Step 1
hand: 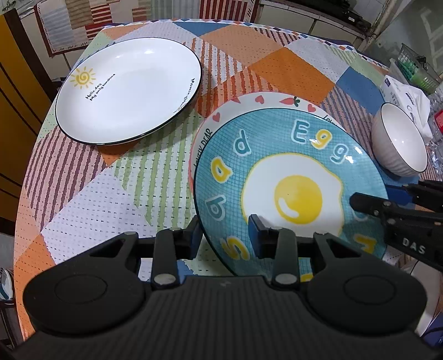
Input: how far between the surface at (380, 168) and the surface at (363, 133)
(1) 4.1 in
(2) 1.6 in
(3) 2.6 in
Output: 3
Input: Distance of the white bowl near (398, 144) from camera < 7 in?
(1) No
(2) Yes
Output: 1
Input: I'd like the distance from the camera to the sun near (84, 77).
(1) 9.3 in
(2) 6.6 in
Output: 1
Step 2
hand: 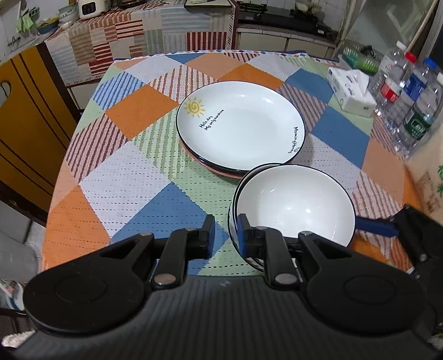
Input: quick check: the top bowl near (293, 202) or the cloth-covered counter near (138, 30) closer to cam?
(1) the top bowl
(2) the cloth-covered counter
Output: 1
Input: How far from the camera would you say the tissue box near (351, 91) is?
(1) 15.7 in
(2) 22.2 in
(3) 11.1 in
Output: 1
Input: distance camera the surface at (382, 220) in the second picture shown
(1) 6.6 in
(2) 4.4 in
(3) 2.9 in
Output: 1
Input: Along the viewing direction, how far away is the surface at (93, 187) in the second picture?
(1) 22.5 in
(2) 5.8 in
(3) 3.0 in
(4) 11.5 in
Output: 4
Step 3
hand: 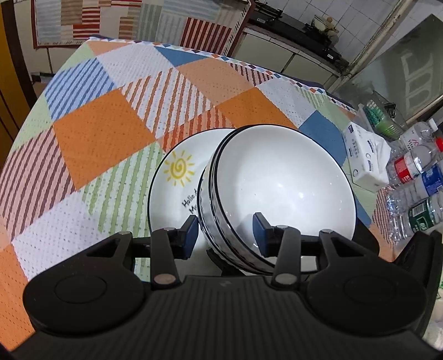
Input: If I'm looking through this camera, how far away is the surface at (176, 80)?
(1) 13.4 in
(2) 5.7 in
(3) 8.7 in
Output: 1
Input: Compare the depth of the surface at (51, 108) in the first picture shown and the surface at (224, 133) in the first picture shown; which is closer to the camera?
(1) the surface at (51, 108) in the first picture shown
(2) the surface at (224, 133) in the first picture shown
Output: 2
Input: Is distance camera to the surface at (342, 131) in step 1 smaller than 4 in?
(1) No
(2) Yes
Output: 1
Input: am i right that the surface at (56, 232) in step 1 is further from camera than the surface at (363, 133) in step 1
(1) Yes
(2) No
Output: 2
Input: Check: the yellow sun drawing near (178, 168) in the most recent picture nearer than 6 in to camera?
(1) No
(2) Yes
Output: 1
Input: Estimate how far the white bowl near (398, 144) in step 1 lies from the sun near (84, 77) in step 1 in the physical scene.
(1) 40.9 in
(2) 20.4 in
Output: 2
